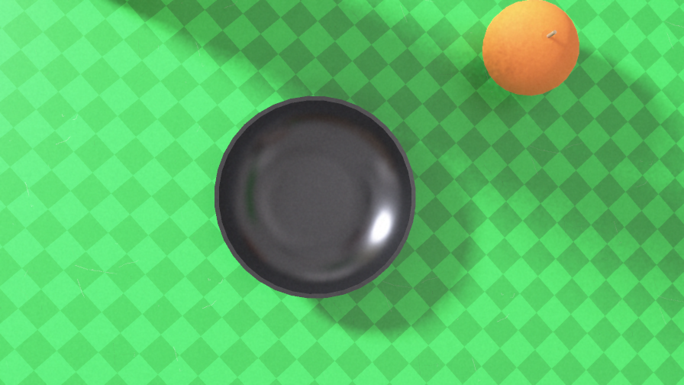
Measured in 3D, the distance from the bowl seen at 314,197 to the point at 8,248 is 0.210 metres.
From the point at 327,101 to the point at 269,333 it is 0.167 metres.
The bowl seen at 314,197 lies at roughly 0.512 metres from the camera.
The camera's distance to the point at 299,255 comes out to 0.507 metres.
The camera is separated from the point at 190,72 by 0.510 metres.
